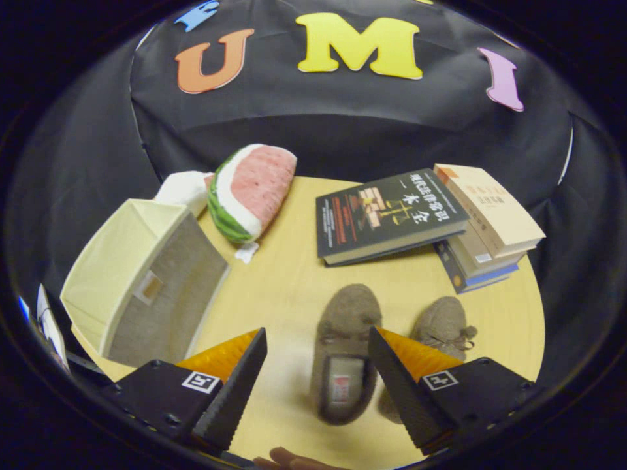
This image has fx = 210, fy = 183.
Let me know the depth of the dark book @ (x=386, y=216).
34.1 centimetres
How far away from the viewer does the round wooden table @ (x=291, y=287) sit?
34.5 centimetres
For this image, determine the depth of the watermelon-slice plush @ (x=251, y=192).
37.7 centimetres
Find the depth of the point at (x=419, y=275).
34.0 centimetres
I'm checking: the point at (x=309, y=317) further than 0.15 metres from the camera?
yes
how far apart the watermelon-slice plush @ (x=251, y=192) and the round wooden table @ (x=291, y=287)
21.0 centimetres
